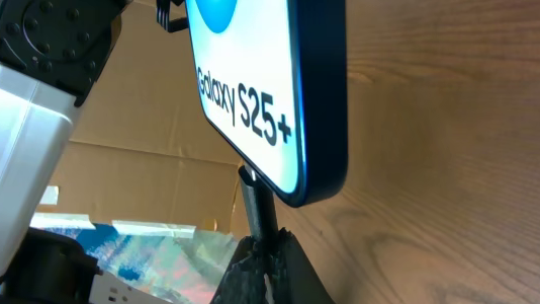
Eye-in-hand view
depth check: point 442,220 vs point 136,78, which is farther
point 136,78
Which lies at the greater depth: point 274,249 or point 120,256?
point 120,256
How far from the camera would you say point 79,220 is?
approx. 861 millimetres
